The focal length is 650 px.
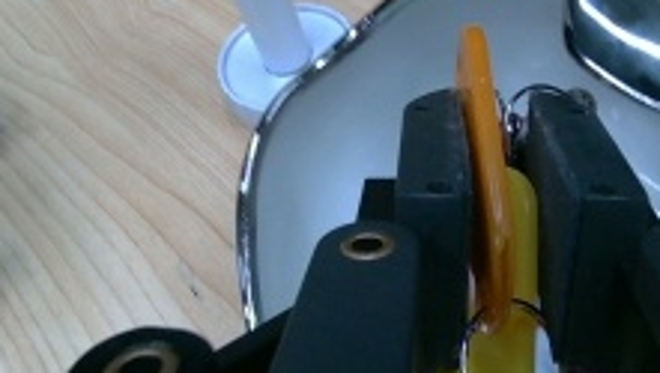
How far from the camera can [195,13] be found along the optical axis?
12.43 inches

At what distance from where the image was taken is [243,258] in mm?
158

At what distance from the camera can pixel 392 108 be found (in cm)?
17.3

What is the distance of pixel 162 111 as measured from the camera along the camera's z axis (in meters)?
0.289

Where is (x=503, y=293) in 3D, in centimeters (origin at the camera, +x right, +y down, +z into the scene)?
(2.4, 1.5, 8.8)

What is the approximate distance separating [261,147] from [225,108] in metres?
0.127

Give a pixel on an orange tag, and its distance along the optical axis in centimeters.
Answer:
(488, 171), 9.1 centimeters

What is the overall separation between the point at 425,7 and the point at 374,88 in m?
0.026

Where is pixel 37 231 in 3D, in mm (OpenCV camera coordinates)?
(-110, 16, 274)

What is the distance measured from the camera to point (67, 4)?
34.2 centimetres

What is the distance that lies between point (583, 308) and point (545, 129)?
0.088 feet

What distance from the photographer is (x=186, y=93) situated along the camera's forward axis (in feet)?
0.954

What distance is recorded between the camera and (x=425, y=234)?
7.8 centimetres

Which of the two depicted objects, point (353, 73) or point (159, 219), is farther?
point (159, 219)

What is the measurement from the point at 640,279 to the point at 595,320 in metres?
0.012

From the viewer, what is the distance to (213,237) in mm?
252

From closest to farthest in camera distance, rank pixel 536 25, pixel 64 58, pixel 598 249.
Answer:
pixel 598 249 < pixel 536 25 < pixel 64 58

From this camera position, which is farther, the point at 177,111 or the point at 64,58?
the point at 64,58
